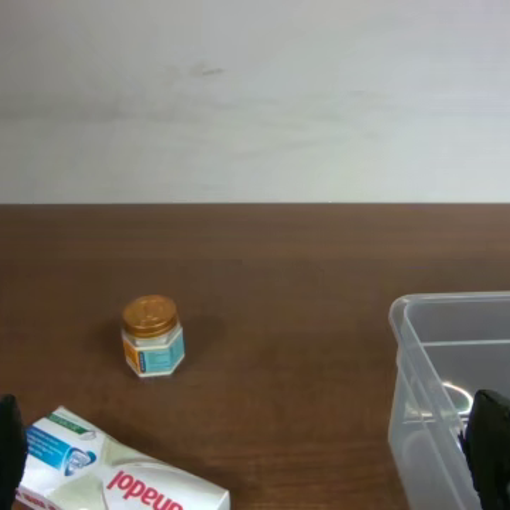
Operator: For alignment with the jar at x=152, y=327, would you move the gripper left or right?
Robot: Left
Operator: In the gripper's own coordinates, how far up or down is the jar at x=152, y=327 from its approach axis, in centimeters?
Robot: 11.5 cm down
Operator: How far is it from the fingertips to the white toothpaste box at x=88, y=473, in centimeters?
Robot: 18.4 cm
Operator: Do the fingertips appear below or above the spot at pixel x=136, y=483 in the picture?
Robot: Above
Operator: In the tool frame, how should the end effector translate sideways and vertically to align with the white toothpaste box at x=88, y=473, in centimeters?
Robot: 8.3 cm left, 13.5 cm down
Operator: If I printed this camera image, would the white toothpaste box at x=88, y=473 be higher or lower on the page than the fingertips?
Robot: Lower
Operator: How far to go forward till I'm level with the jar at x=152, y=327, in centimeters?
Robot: 19.8 cm
